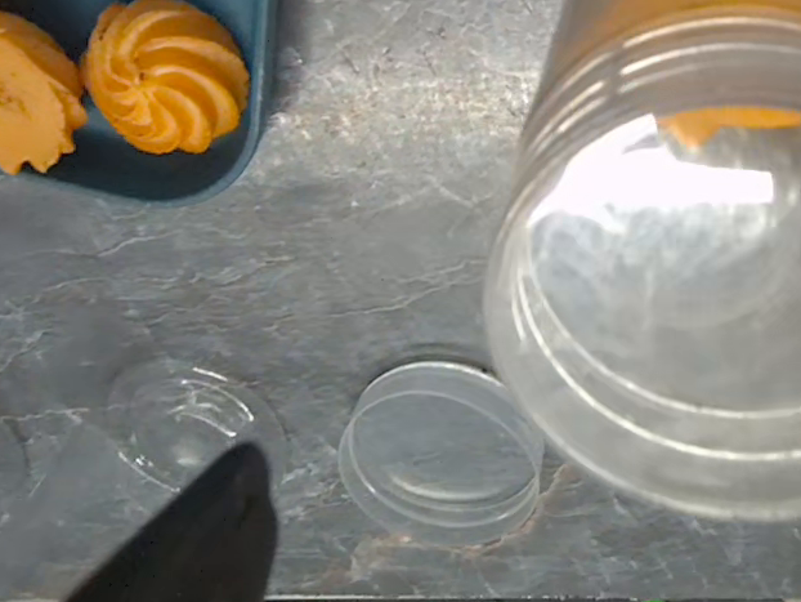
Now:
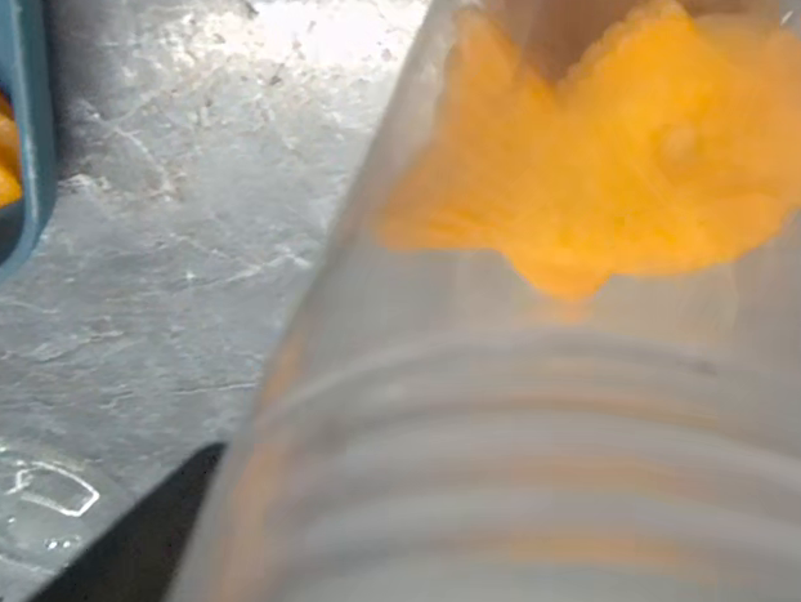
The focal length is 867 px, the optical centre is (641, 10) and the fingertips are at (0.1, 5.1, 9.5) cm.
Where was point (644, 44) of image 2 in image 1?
out of view
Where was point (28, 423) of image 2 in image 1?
[202, 345]
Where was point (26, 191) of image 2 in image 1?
[252, 112]
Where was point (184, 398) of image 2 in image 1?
[335, 322]
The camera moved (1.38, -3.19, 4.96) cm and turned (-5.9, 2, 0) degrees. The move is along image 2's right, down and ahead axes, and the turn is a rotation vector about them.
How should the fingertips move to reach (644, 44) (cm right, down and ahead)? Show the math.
Match in image 1: out of view, so can't triangulate
Depth ≈ 11.1 cm
Right of the camera = (x − centre x) × depth / focal length = (644 − 641) × 11.1 / 867 = 0.0 cm
Down from the camera = (y − centre y) × depth / focal length = (44 − 10) × 11.1 / 867 = 0.4 cm
From the fingertips = (right, down, depth) − fingertips = (0.0, 0.4, 11.1) − (0.1, 5.1, 9.5) = (-0.1, -4.7, 1.6) cm
Would the fingertips close on that exact spot? no
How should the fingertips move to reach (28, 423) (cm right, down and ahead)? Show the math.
Match in image 1: (202, 345)
Lens distortion: small
Corrected for the turn = (202, 345) rotated by (5.9, -2, 0) degrees = (179, 251)
Shift in y = 251 − 423 = -172 px
Pixels from centre = 251 − 10 = 241 px
Depth = (focal length × move down − pixels from centre × move ahead) / shift = (867 × (-3.19) − 241 × 4.96) / (-172) = (-2765.73 − 1195.36) / (-172) = -3961.09 / (-172) = 23.0 cm
Right of the camera ≈ -16.3 cm
Down from the camera ≈ 10.3 cm
From the fingertips = (right, down, depth) − fingertips = (-16.3, 10.3, 23.0) − (0.1, 5.1, 9.5) = (-16.4, 5.2, 13.5) cm
Would the fingertips close on that exact spot? no
